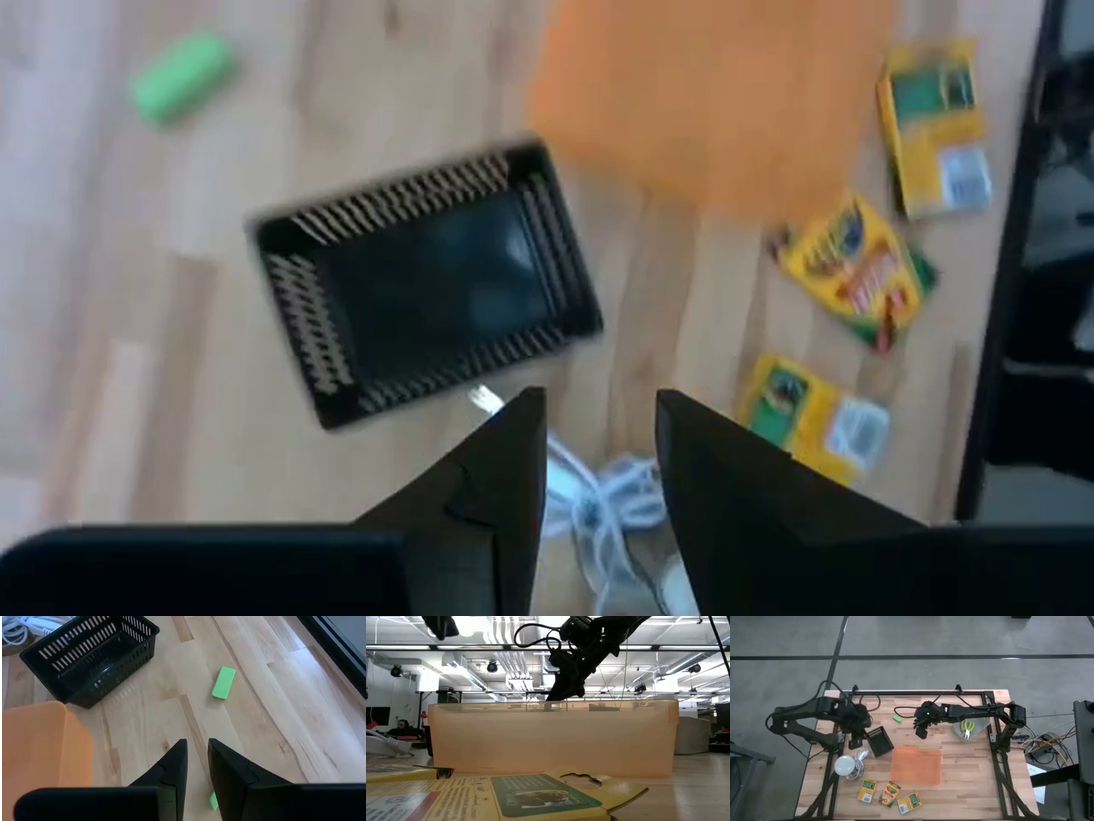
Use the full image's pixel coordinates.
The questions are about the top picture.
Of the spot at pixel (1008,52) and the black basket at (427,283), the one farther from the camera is the spot at pixel (1008,52).
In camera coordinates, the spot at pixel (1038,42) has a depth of 0.400 m.
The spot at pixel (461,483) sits 0.068 m from the camera.
